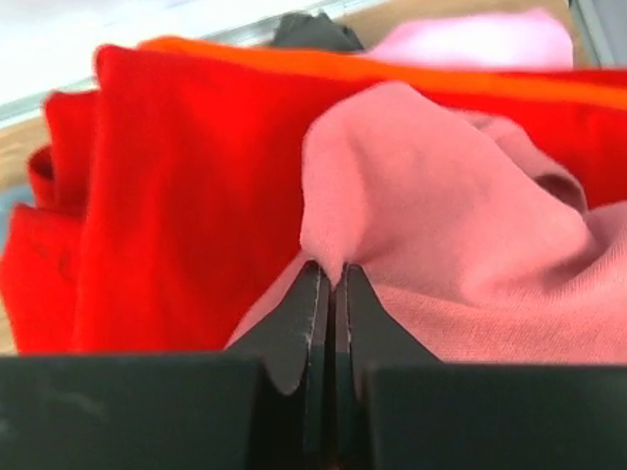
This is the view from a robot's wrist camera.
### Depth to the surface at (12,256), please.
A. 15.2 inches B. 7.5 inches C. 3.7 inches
B

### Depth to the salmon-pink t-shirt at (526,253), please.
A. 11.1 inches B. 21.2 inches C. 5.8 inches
C

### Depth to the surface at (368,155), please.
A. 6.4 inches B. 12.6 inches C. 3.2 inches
A

